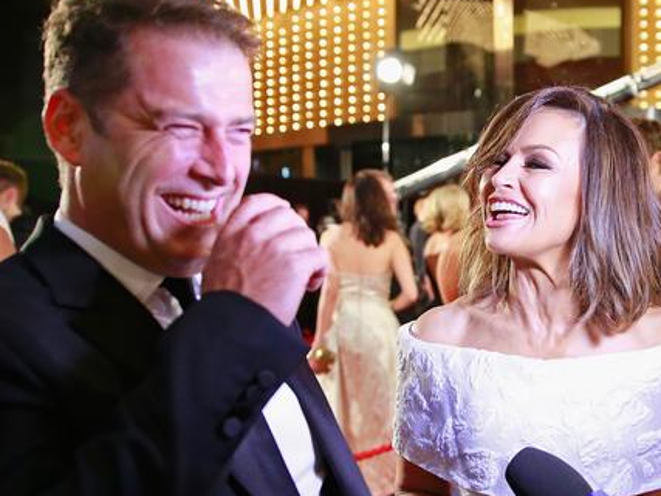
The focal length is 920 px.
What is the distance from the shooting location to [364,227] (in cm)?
492

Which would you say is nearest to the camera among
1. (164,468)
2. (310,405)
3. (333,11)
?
(164,468)

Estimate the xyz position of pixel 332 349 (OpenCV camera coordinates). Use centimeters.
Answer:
(1, 54, 495)

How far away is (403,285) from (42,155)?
5704 mm

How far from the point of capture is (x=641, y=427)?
1.67 metres

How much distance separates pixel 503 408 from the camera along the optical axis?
1.67m

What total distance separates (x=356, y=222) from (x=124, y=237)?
4000 mm

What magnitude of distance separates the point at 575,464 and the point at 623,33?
1169cm

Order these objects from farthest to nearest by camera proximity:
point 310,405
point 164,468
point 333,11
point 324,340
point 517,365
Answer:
1. point 333,11
2. point 324,340
3. point 517,365
4. point 310,405
5. point 164,468

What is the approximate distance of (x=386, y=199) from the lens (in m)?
4.87

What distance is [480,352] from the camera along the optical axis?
1.71 m

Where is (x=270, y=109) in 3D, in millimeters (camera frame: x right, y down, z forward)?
(-163, -375, 2495)

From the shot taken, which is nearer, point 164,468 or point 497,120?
point 164,468

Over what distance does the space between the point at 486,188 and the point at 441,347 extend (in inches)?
12.3

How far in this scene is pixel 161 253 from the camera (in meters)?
0.93

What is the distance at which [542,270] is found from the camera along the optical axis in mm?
1729

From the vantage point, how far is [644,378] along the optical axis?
167 cm

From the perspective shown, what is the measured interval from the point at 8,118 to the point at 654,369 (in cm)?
880

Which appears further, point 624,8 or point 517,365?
point 624,8

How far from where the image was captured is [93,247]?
98cm

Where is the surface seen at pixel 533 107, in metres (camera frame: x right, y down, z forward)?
(0.38, -0.26, 1.73)

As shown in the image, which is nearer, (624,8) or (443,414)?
(443,414)

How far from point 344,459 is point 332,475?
3 centimetres
